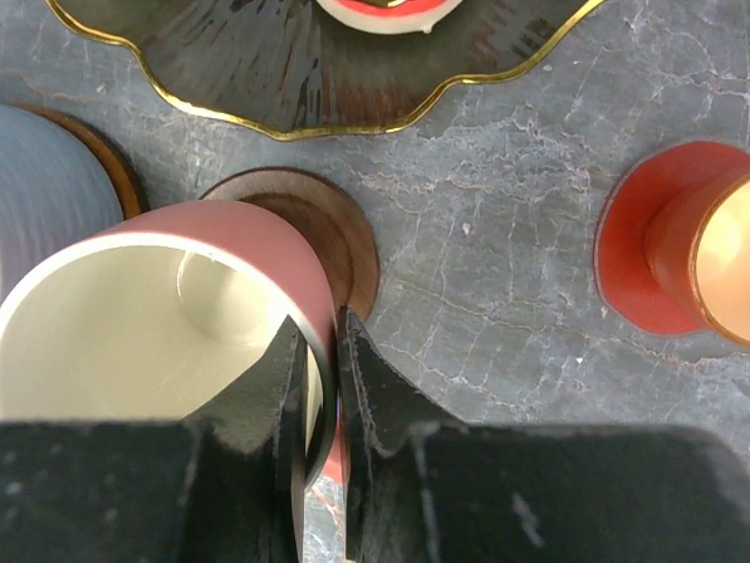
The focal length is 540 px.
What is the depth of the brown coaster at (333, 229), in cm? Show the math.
Real size ~ 7.6 cm
Edges: (244, 171), (380, 282)
Size in the image = sqrt((380 - 244)**2 + (282 - 171)**2) = 176 px
Depth = focal length * real size / size in the image = 540 * 7.6 / 176 = 23.3 cm
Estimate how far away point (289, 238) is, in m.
0.157
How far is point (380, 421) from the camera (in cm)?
7.7
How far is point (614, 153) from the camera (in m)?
0.231
